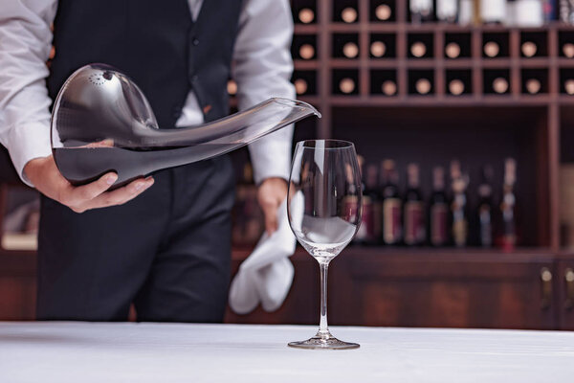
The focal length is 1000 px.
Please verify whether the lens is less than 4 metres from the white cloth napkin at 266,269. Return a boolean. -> true
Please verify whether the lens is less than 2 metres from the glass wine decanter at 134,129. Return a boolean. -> true
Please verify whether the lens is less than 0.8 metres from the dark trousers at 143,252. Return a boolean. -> false
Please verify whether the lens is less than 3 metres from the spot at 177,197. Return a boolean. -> true
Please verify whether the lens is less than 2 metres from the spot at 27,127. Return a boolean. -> true
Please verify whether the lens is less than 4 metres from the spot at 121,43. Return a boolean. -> true
